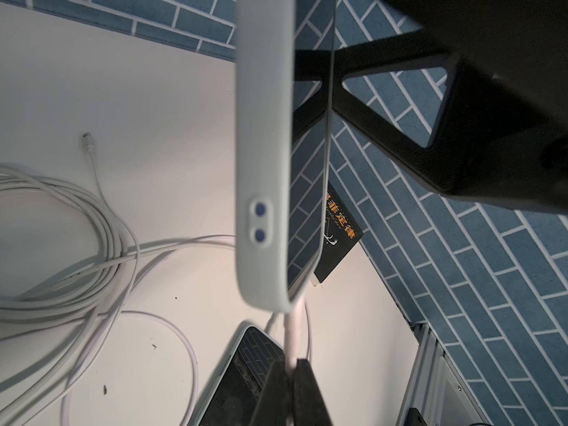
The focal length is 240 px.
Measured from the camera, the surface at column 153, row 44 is 16.1 inches away.
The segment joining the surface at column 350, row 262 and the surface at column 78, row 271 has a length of 16.5 inches.
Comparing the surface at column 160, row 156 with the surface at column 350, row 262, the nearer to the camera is the surface at column 160, row 156.
